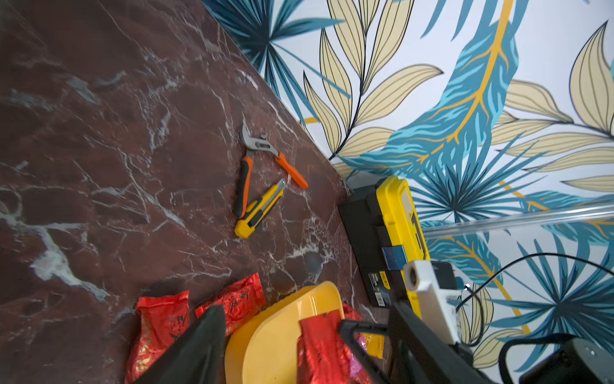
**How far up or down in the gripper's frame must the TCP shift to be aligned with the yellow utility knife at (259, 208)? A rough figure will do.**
Down by 12 cm

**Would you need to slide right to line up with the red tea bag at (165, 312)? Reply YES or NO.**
NO

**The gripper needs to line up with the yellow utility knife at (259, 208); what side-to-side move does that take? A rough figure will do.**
Left by 9 cm

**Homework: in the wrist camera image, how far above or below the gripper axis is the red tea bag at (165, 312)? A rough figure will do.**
Down by 14 cm

